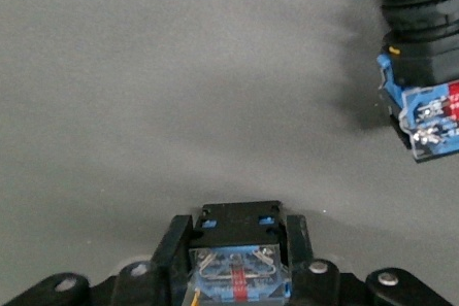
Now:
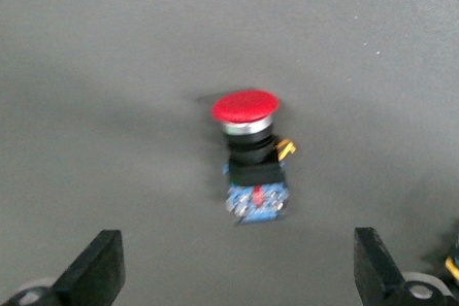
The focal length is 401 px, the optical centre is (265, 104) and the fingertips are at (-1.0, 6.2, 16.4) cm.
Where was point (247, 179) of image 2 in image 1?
[435, 70]
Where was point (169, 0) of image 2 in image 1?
out of view
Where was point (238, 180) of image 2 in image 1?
[416, 76]
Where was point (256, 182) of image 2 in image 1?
[453, 75]
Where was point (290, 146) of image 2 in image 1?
out of view
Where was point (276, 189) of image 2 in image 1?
out of view
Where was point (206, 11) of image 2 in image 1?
out of view
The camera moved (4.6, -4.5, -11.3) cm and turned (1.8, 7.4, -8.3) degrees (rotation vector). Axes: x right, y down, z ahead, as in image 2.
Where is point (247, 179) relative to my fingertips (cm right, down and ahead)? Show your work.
In image 1: (435, 70)
Lens distortion: small
Without the rotation = (435, 70) rotated by (-1.8, -7.4, 8.3) degrees = (379, 104)
Parallax in x = 379 - 247 = 132 px
Pixels from centre = 379 - 265 = 114 px
Depth = (focal length · move right - pixels from centre · move ahead) / parallax = (401 · 4.6 - 114 · (-11.3)) / 132 = (1844.6 - (-1288.2)) / 132 = 3132.8 / 132 = 23.7 cm
Right of the camera = (x - centre x) · depth / focal length = (247 - 265) · 23.7 / 401 = -1.1 cm
Down from the camera = (y - centre y) · depth / focal length = (179 - 104) · 23.7 / 401 = 4.4 cm
From the fingertips = (right, down, depth) - fingertips = (-1.1, 4.4, 23.7) - (-1.0, 6.2, 16.4) = (-0.1, -1.8, 7.3) cm
Would the fingertips close on that exact spot? no
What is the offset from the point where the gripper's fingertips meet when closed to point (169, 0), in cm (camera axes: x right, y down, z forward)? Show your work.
In image 1: out of view, so can't triangulate
Depth ≈ 23.2 cm
Right of the camera = (x - centre x) · depth / focal length = (169 - 265) · 23.2 / 401 = -5.6 cm
Down from the camera = (y - centre y) · depth / focal length = (0 - 104) · 23.2 / 401 = -6.0 cm
From the fingertips = (right, down, depth) - fingertips = (-5.6, -6.0, 23.2) - (-1.0, 6.2, 16.4) = (-4.6, -12.2, 6.8) cm
Would the fingertips close on that exact spot? no
